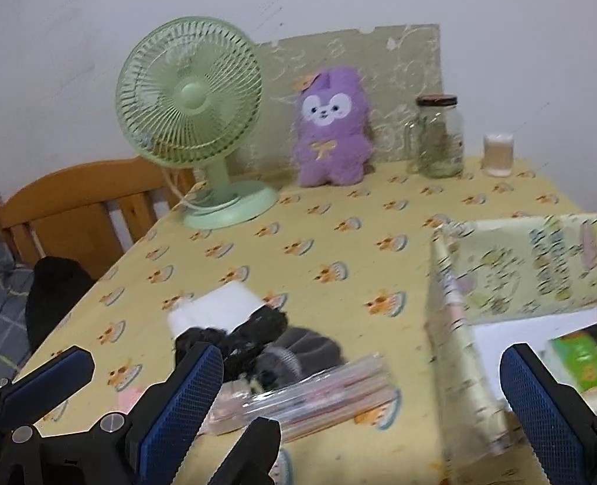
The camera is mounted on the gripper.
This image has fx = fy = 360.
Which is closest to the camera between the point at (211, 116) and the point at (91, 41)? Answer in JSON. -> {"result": "point at (211, 116)"}
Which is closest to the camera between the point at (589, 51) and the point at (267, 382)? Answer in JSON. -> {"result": "point at (267, 382)"}
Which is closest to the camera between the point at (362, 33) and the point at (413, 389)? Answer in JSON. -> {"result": "point at (413, 389)"}
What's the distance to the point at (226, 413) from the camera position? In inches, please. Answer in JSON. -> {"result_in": 9.0}
